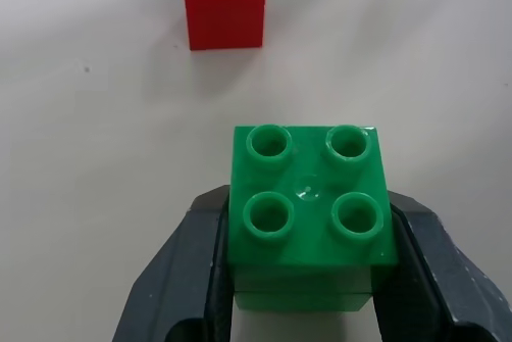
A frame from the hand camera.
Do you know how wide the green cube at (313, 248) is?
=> About 30mm.
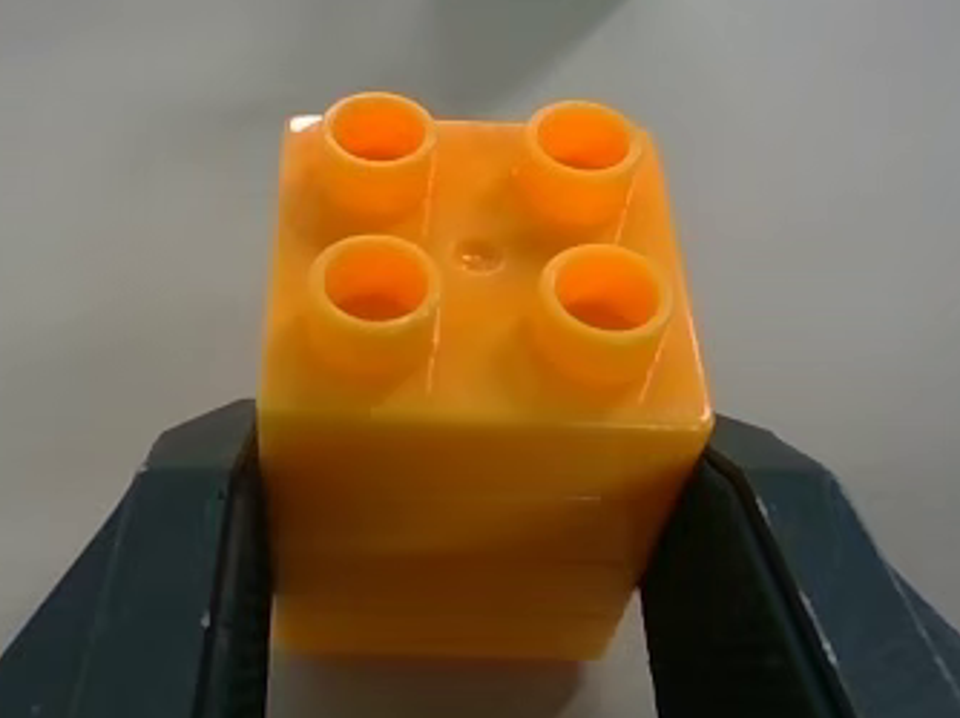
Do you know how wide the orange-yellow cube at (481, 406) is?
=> About 31mm.
